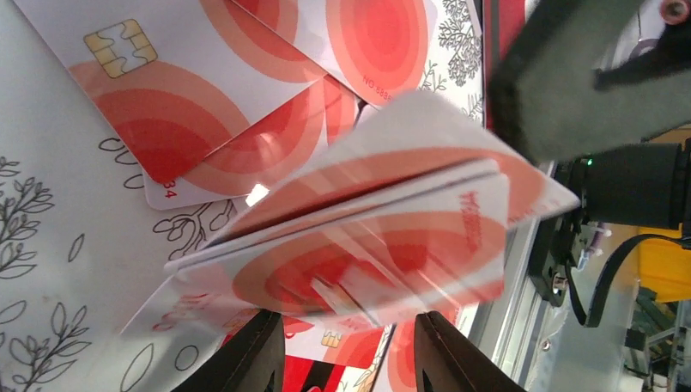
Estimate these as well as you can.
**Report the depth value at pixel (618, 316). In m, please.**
0.541 meters

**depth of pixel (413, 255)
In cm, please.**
7.6 centimeters

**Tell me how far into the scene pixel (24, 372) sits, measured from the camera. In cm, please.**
7.0 centimeters

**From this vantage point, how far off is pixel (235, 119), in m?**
0.094 meters

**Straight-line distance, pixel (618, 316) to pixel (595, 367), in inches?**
5.2 inches

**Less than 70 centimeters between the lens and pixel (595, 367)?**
Yes

